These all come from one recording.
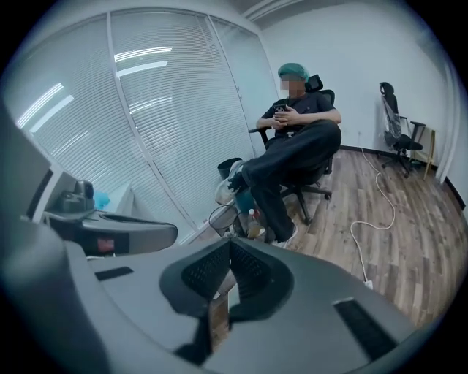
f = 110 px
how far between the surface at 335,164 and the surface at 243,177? approx. 1565 mm
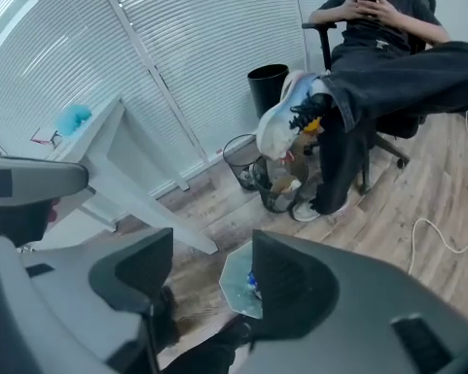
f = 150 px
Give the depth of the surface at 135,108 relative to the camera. approx. 597 mm
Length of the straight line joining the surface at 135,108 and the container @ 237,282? approx. 940 mm
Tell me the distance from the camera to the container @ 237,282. approx. 509 mm
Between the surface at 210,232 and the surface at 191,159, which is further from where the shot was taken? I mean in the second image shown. the surface at 191,159
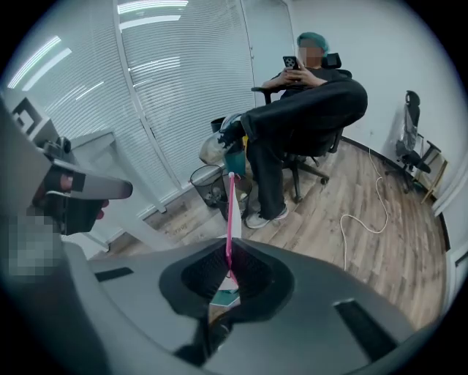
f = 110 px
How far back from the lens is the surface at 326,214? approx. 636 mm
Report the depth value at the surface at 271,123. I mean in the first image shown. approx. 765 mm
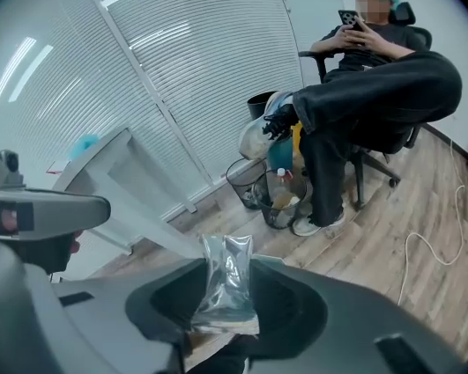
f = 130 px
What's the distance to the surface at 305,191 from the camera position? approx. 528 mm
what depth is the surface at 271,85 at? approx. 818 mm
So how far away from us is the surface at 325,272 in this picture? approx. 475 mm
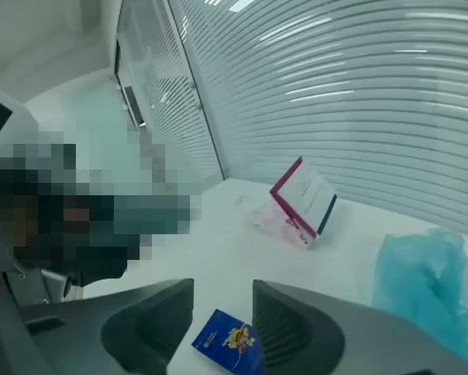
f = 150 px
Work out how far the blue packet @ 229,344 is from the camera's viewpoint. approx. 120 mm
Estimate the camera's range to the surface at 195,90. approx. 617 mm
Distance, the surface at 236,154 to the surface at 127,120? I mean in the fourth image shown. approx. 763 mm
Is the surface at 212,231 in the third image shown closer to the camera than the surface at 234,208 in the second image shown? yes
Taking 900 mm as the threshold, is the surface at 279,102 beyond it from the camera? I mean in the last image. no
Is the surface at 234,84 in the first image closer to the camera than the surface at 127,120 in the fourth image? no
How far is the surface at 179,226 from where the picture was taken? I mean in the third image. approx. 746 mm
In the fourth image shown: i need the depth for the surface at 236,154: approx. 1027 mm
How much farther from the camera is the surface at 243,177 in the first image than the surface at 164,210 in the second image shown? 134 mm
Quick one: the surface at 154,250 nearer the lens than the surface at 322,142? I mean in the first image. yes
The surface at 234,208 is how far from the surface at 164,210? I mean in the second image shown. approx. 504 mm
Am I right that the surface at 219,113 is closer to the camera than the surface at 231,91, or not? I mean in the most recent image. no
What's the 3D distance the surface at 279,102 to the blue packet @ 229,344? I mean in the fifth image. approx. 516 mm
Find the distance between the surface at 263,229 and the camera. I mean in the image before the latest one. approx. 732 mm
